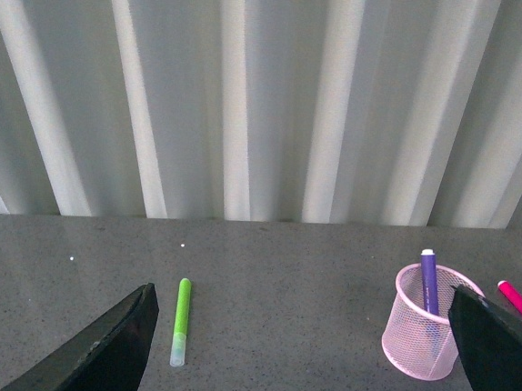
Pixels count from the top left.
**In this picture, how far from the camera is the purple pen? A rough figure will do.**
about 40 centimetres

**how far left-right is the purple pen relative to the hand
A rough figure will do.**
right: 17 centimetres

